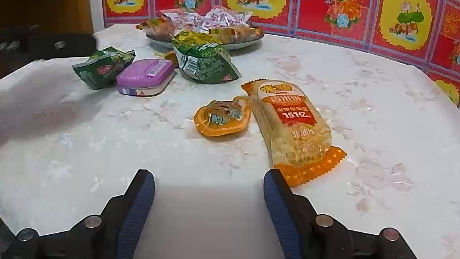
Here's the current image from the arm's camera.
Which horizontal direction in the camera image points from the round orange snack at pixel (x=221, y=117) toward the long orange packet at pixel (x=292, y=131): right or left?
right

In the camera's image, would moving the round orange snack at pixel (x=221, y=117) straight to the left head it toward the long orange packet at pixel (x=292, y=131)?
no

If the camera were level and pointing due north, would the purple tin at pixel (x=145, y=76) be toward the west or east?
west

